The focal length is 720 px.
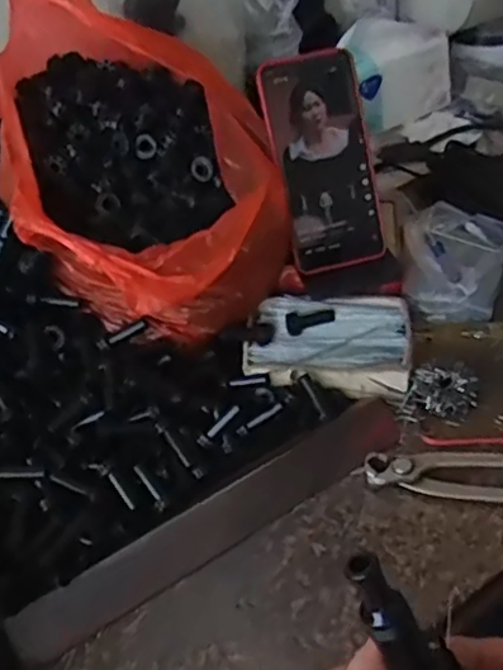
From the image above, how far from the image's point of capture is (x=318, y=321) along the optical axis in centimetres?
57.7

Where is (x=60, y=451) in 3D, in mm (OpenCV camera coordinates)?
(-129, 79, 489)

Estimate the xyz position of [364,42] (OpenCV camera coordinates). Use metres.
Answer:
(0.116, -0.301, 0.742)

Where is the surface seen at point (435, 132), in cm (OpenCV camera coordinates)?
(21.1, -23.2, 82.2)

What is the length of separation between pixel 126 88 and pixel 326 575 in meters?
0.419

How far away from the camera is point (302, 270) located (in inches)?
23.27

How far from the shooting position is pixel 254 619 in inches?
17.04

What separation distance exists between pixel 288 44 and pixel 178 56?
0.265m

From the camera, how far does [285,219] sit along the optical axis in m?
0.556

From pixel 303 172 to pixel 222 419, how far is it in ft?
0.664

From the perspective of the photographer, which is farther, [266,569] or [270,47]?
[270,47]

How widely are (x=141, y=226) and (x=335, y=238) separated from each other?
0.505ft

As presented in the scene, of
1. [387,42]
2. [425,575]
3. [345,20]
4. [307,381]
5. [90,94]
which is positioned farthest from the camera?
[345,20]

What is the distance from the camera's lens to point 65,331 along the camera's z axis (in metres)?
0.544

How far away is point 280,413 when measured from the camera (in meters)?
0.519

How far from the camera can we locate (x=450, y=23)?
866 millimetres

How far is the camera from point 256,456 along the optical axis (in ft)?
1.675

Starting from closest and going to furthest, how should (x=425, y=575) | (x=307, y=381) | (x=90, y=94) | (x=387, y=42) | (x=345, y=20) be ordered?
(x=425, y=575) → (x=307, y=381) → (x=90, y=94) → (x=387, y=42) → (x=345, y=20)

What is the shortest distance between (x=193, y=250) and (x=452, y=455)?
229mm

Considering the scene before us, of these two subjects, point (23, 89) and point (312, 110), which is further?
point (23, 89)

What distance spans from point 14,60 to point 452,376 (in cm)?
44.6

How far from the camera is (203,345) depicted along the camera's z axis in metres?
0.557

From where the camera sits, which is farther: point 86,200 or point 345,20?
point 345,20
